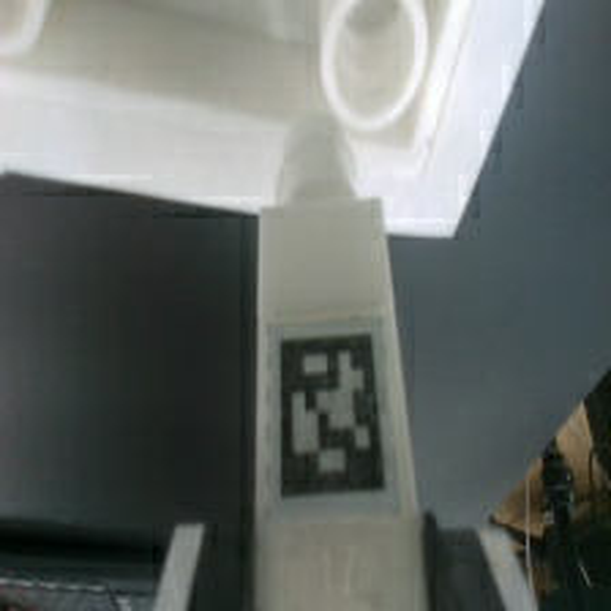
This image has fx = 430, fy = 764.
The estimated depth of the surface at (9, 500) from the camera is 0.37 meters.
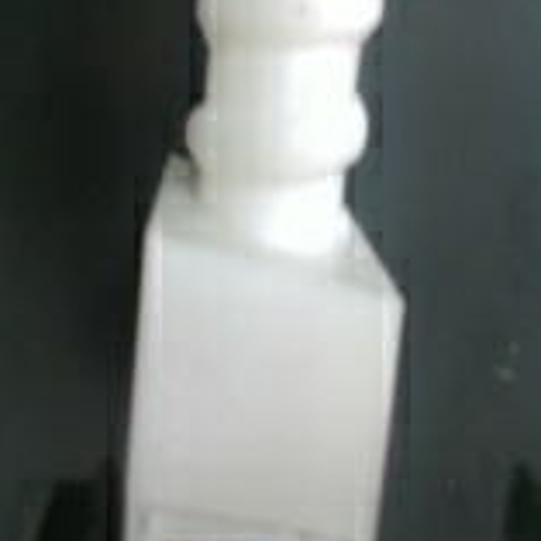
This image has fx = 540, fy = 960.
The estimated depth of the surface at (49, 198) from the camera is 0.09 meters.
